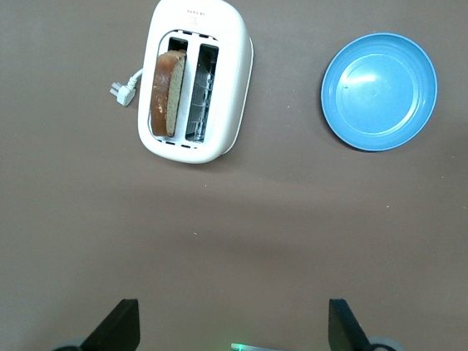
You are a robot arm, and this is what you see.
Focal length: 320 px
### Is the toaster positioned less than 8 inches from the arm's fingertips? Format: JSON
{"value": false}

